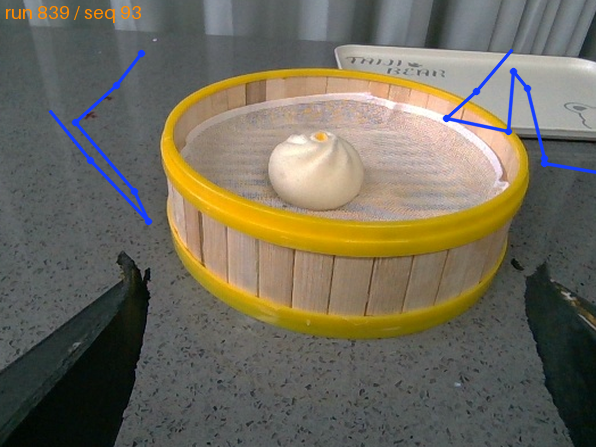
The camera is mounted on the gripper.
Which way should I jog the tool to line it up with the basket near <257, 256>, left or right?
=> left
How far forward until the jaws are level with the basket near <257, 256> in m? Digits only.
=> 0.089
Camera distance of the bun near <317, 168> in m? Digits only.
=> 0.259
